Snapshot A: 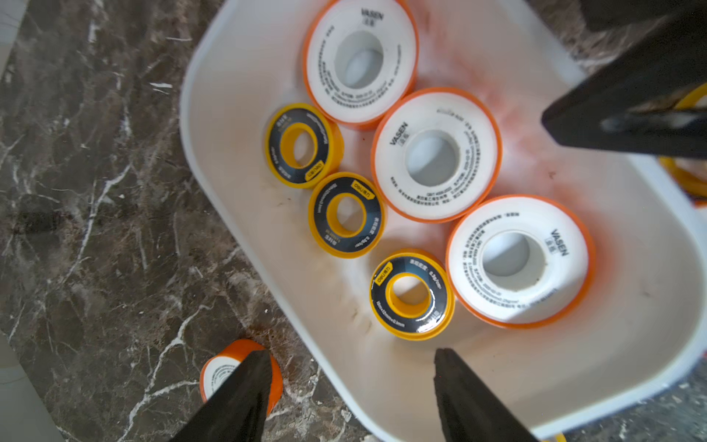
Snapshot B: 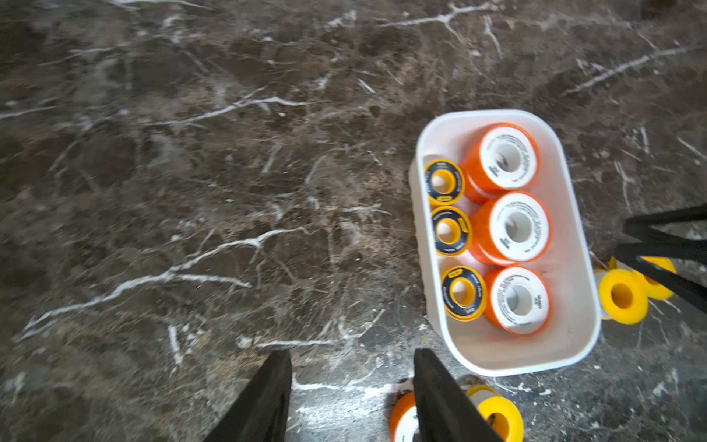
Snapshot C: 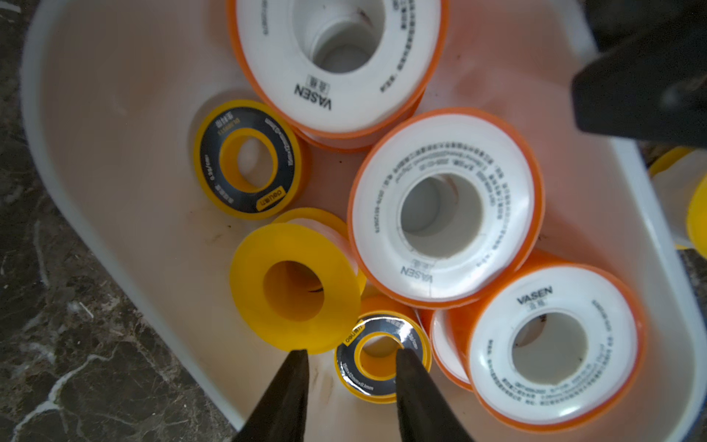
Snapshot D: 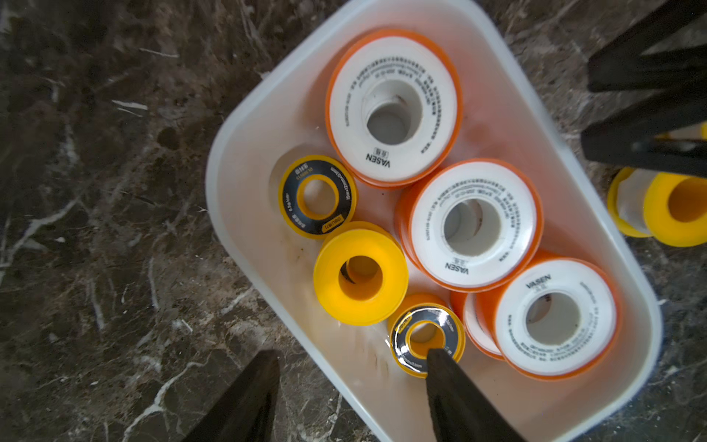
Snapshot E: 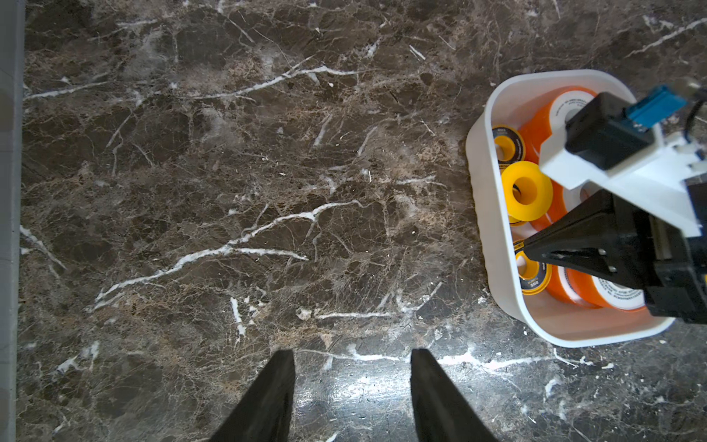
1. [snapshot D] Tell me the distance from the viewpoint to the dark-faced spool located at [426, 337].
Approx. 7.5 in.
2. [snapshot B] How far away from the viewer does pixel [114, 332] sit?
Approx. 10.3 in.
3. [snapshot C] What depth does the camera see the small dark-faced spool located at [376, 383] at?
Approx. 5.7 in.
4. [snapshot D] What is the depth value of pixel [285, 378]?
Approx. 8.4 in.
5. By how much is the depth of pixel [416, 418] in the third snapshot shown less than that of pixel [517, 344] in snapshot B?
7.8 in.
